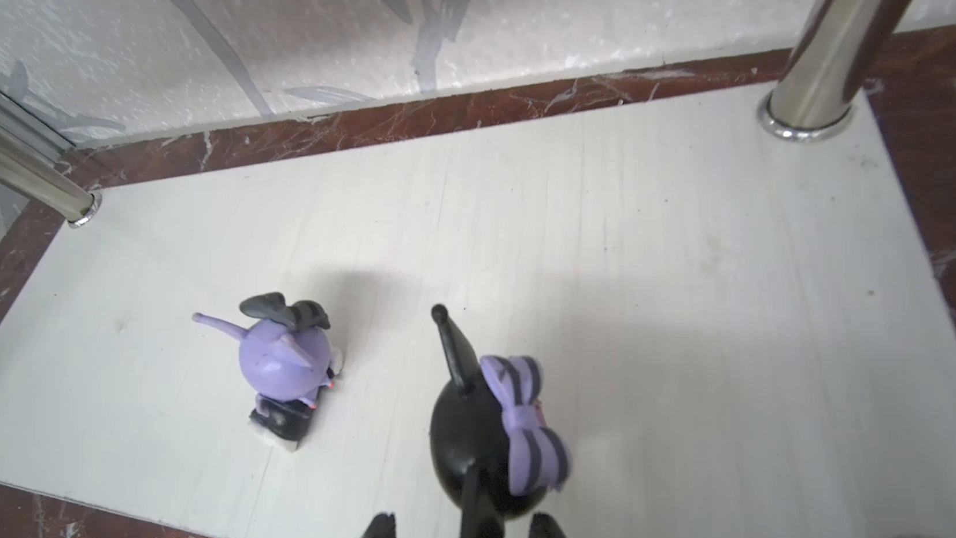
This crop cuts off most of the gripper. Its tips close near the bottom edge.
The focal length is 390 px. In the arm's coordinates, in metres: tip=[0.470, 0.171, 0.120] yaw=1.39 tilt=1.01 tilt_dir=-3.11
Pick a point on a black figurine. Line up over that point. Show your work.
Black figurine: pixel (461, 433)
Going straight down, the gripper lands at: (499, 535)
Error right in the picture ~ 0.004 m
Error up in the picture ~ 0.019 m
Picture right, in the arm's axes = (cos(yaw), sin(yaw)) = (cos(1.39), sin(1.39)) = (0.180, 0.984)
Picture up, in the arm's axes = (-sin(yaw), cos(yaw)) = (-0.984, 0.180)
Move = error right * picture right + error up * picture up = 0.004 * (0.180, 0.984) + 0.019 * (-0.984, 0.180) = (-0.018, 0.007) m
Target = tip + move = (0.470, 0.171) + (-0.018, 0.007) = (0.452, 0.178) m
Length of the move = sqrt((-0.018)**2 + 0.007**2) = 0.019 m
Lined up before moving (within 0.02 m)? 0.019 < 0.02, so yes
